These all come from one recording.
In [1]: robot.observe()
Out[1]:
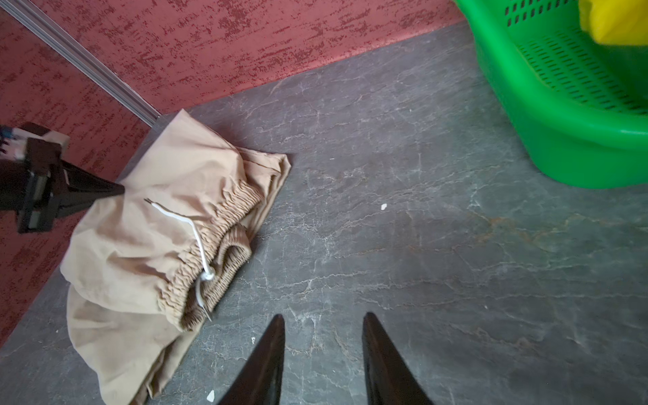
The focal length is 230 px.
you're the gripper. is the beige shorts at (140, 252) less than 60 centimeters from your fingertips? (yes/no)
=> yes
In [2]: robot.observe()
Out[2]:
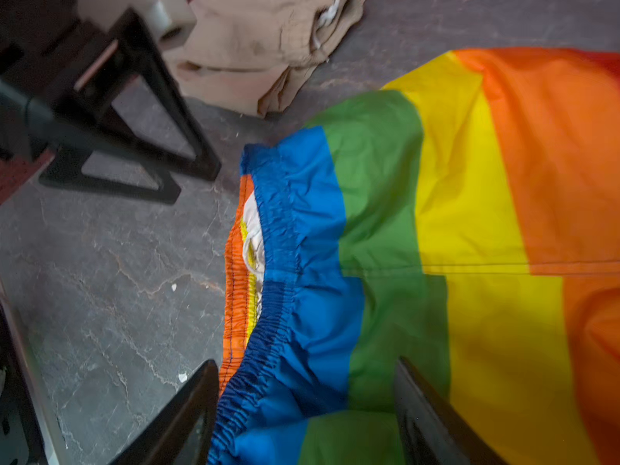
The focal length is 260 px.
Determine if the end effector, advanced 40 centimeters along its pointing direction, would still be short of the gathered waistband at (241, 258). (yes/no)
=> no
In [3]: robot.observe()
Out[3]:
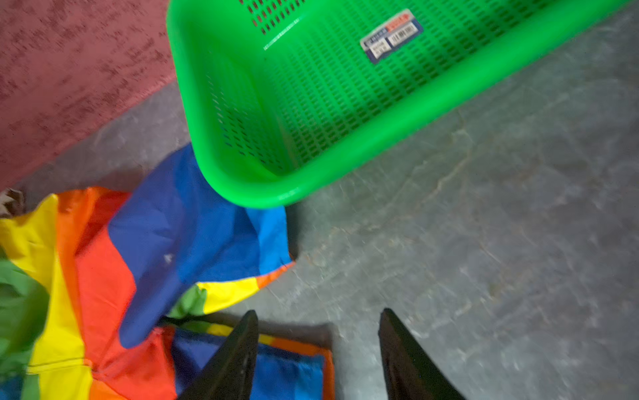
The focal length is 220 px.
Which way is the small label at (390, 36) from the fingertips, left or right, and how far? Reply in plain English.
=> The lateral offset of the small label at (390, 36) from the gripper fingertips is 8.1 centimeters right.
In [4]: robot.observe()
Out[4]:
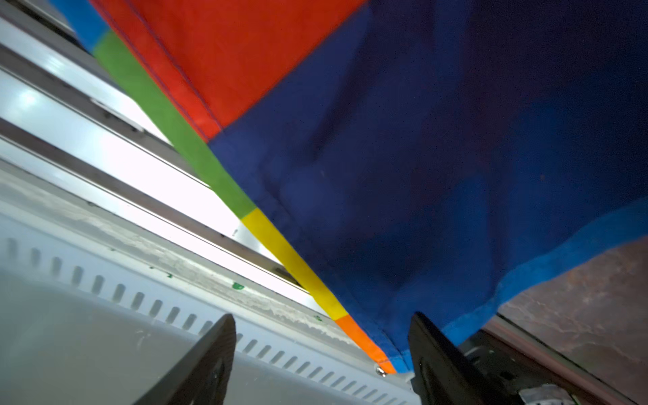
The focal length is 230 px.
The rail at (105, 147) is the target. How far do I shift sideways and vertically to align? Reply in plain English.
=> The in-plane displacement between the gripper axis and the rail at (105, 147) amounts to 9.2 centimeters left and 6.1 centimeters up.
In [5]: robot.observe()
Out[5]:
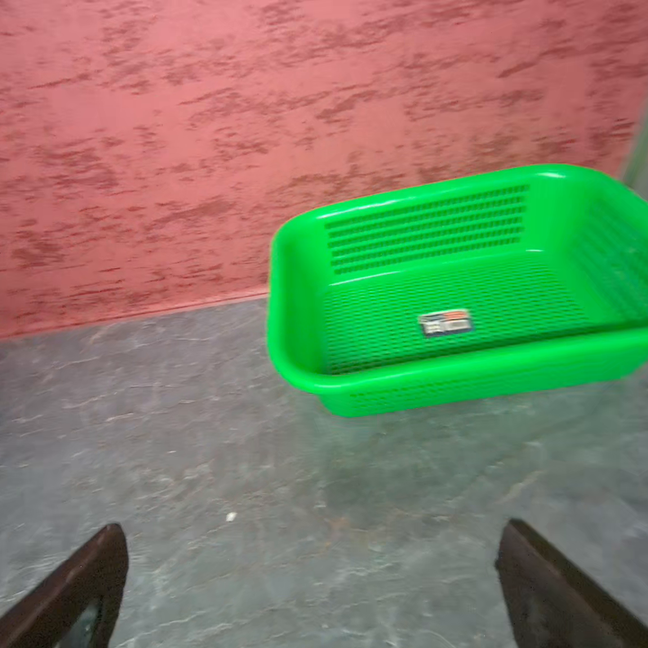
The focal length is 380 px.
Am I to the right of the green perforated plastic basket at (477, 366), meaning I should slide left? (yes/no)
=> no
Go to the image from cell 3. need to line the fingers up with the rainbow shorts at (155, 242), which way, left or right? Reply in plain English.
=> To line up with the rainbow shorts at (155, 242), the gripper must shift left.
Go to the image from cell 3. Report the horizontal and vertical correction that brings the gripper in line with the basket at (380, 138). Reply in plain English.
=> Pointing the fingers straight at the basket at (380, 138) calls for a shift of 3.5 centimeters right and 5.9 centimeters up.
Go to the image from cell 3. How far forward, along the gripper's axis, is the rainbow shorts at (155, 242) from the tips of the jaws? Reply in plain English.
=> Looking down the gripper's axis, the fingertips are behind the rainbow shorts at (155, 242) by 10.5 centimeters.
